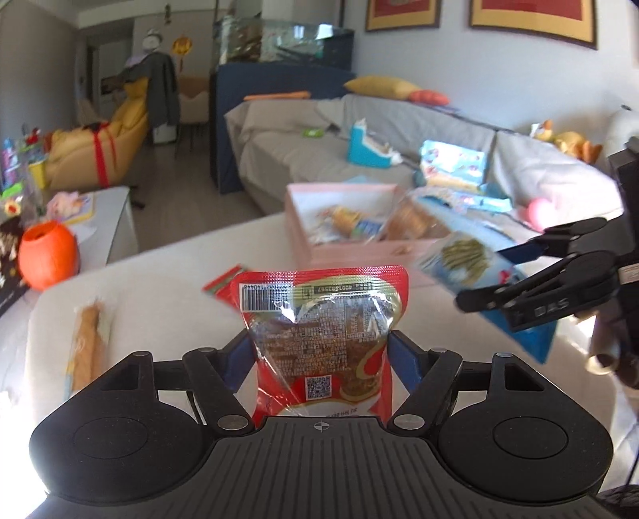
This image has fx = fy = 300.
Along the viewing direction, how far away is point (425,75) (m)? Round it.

Approximately 1.39 metres

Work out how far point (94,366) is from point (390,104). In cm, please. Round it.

Approximately 163 centimetres

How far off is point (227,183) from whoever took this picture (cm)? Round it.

Approximately 195 centimetres

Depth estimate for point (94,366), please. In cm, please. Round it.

Approximately 20 centimetres

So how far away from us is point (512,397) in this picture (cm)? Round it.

Approximately 6 centimetres

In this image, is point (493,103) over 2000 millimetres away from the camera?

No

